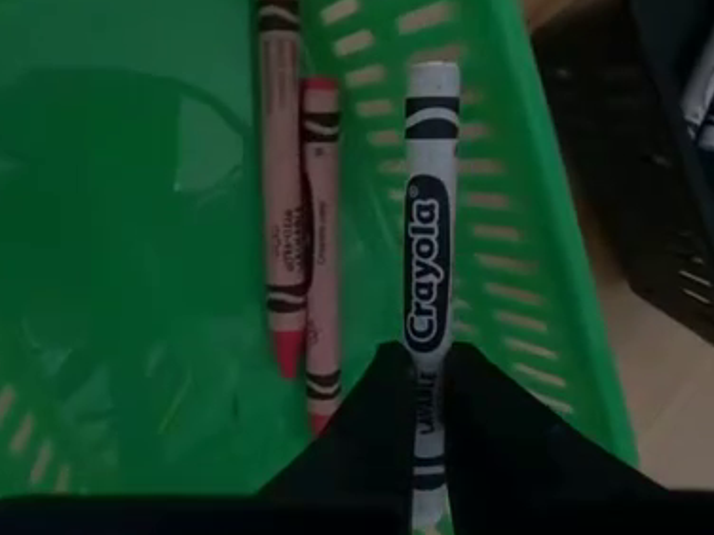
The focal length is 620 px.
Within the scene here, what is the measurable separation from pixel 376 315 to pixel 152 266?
57 millimetres

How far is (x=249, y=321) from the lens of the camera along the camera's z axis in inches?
5.83

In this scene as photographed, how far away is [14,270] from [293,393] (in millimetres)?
69

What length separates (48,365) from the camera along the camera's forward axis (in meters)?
0.132

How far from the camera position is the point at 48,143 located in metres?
0.124

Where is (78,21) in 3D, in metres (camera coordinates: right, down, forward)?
(-0.055, -0.049, 0.122)

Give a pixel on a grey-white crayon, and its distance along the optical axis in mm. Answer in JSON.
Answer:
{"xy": [426, 247], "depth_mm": 97}

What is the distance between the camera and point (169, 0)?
0.127 metres

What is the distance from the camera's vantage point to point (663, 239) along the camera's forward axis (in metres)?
0.147

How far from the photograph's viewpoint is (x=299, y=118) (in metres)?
0.134

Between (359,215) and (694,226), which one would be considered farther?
(359,215)

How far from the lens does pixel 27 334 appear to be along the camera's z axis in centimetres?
12.9

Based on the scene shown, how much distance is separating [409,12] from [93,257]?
8.2 cm

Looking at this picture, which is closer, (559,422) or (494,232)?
(559,422)

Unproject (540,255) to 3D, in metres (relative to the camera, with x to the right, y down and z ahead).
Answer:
(0.033, -0.002, 0.111)

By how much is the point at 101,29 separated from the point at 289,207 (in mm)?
52

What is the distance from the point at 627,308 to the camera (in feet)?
0.643

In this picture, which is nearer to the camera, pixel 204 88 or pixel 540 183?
pixel 540 183
